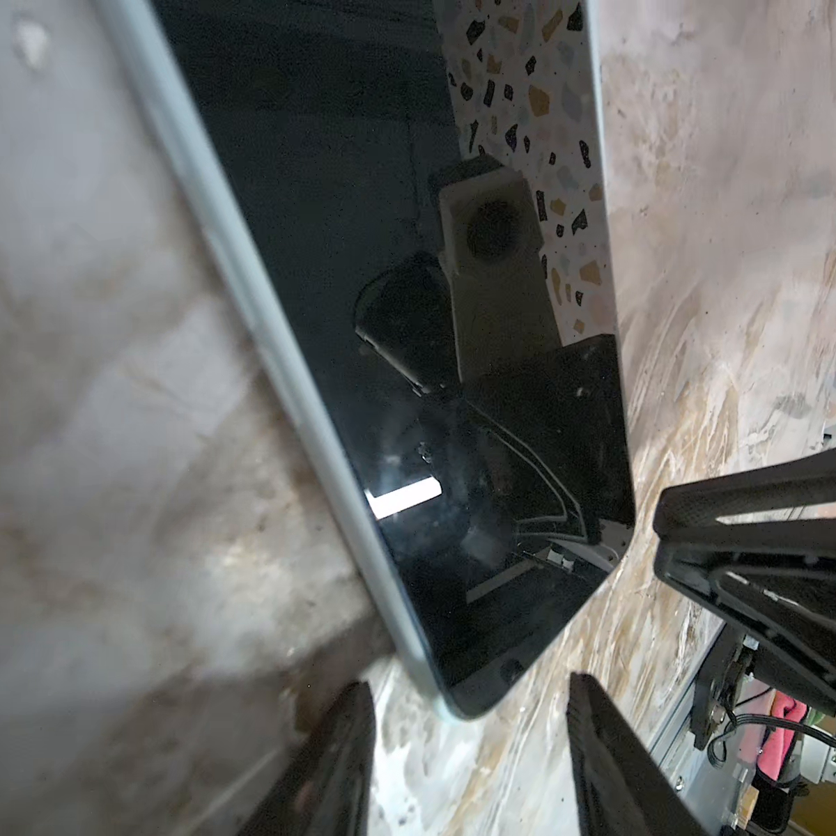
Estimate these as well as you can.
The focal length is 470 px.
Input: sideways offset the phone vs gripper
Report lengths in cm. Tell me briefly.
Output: 0.5 centimetres left, approximately.
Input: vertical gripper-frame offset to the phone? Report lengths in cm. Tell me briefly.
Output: About 6.1 centimetres up.
